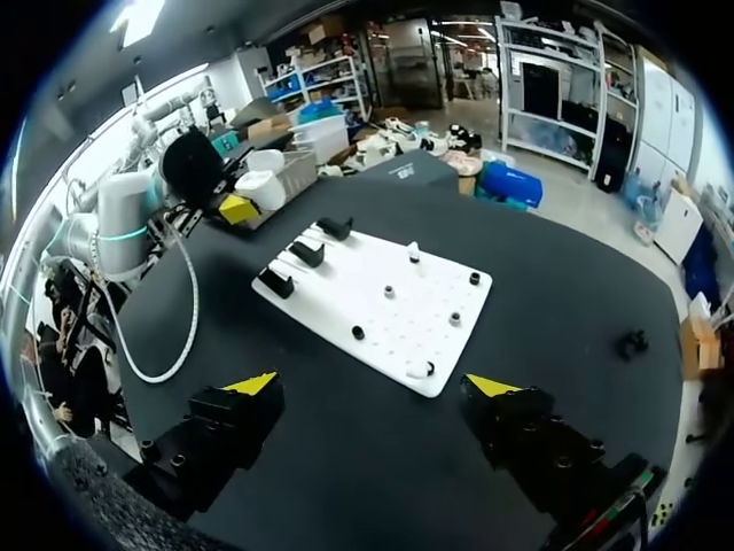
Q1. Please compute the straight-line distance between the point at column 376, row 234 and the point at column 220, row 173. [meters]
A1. Roughly 0.239 meters.

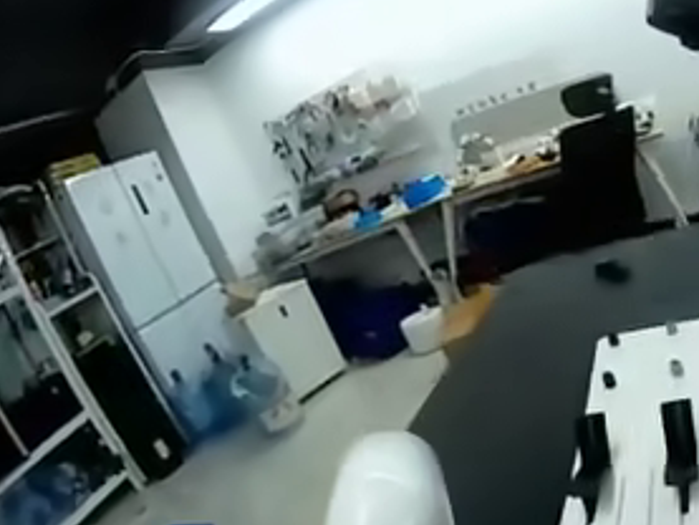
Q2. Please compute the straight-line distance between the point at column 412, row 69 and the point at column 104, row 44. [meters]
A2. Roughly 2.320 meters.

